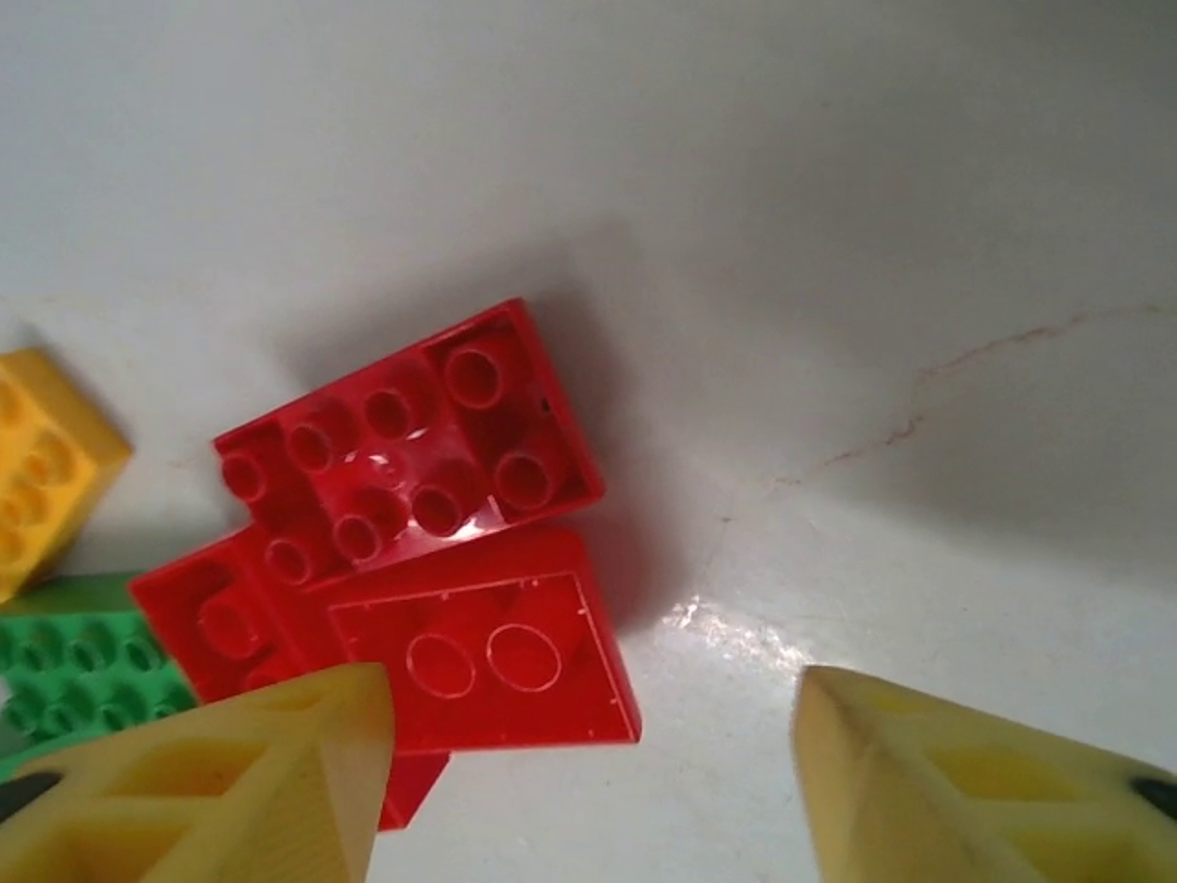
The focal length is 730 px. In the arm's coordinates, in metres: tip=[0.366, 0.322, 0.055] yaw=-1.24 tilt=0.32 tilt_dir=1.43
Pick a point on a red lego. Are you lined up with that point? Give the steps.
Red lego: pixel (444, 446)
Going straight down, the gripper lands at: (631, 620)
Offset right in the image ~ -0.030 m
Offset up in the image ~ 0.025 m
Image right, in the arm's axes = (cos(yaw), sin(yaw)) = (cos(-1.24), sin(-1.24)) = (0.325, -0.946)
Image up, in the arm's axes = (-sin(yaw), cos(yaw)) = (0.946, 0.325)
Move = offset right * image right + offset up * image up = -0.030 * (0.325, -0.946) + 0.025 * (0.946, 0.325) = (0.014, 0.037) m
Target = tip + move = (0.366, 0.322) + (0.014, 0.037) = (0.380, 0.359) m
Distance to move = sqrt(0.014**2 + 0.037**2) = 0.040 m
Lined up (within 0.02 m)? 0.040 >= 0.02, so no
